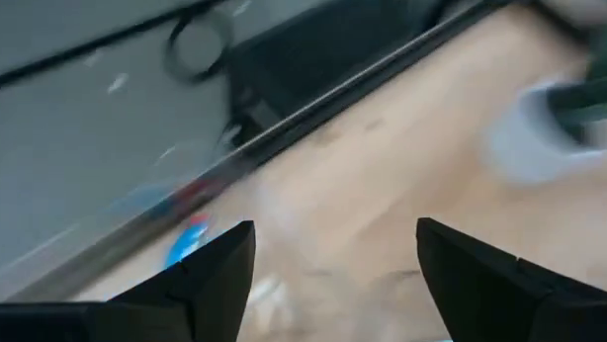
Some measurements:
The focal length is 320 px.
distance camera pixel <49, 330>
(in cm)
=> 3.6
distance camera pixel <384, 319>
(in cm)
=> 27.2
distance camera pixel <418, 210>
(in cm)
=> 31.8
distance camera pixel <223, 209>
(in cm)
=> 28.9
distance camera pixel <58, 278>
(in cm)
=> 24.6
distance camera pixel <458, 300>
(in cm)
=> 8.1
